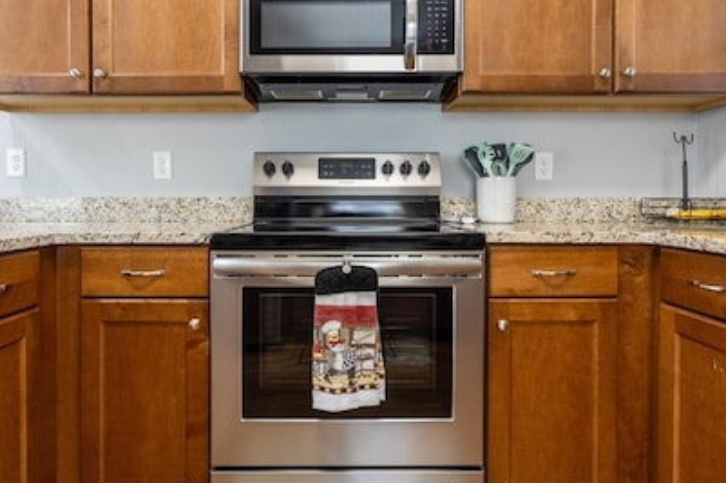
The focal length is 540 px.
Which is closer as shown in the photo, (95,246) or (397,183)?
(95,246)

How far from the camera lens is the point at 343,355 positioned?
1.54 m

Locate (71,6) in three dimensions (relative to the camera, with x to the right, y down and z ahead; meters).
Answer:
(-0.98, -0.79, 1.75)

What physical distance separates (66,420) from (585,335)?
1553mm

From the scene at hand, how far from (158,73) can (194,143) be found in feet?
1.32

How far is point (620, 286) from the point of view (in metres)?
1.65

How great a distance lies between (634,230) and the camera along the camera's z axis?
67.1 inches

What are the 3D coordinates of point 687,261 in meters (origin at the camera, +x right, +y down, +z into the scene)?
(0.86, 0.05, 1.49)

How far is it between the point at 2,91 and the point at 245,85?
2.68 ft

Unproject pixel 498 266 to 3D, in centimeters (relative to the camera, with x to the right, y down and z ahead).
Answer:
(40, 7, 163)

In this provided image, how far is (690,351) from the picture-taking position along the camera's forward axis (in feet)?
4.89

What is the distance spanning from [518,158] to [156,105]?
1.41m

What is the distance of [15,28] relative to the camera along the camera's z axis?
5.74ft

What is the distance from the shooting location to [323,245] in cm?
155

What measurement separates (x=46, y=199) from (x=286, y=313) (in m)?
1.25

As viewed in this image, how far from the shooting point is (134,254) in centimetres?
158

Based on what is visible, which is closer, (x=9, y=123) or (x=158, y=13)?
(x=158, y=13)

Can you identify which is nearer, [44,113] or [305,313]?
[305,313]

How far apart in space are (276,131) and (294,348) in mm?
955

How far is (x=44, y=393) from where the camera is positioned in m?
1.55

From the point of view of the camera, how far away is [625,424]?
5.50 ft
